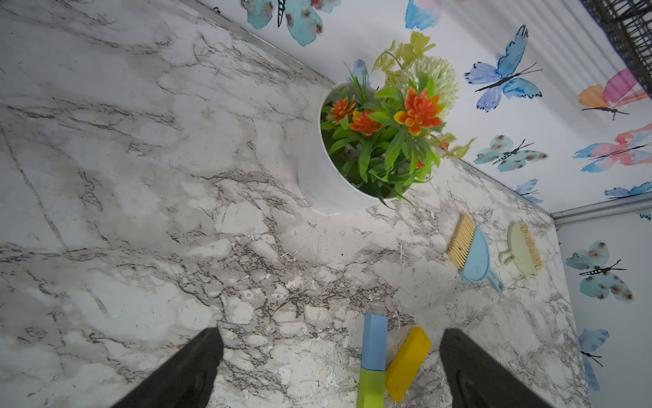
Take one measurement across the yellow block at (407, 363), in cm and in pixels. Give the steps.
True size ≈ 3.7 cm
Opposite edges: (395, 357), (418, 370)
Apparent size = sqrt((418 - 395)^2 + (370 - 357)^2) = 26 px
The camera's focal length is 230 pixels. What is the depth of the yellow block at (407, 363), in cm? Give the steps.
Depth = focal length * true size / apparent size = 230 * 3.7 / 26 = 32.7 cm
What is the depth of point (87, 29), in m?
0.252
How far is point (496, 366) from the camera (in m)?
0.072
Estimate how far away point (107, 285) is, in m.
0.208
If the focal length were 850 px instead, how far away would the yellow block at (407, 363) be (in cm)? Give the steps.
Depth = focal length * true size / apparent size = 850 * 3.7 / 26 = 121.0 cm
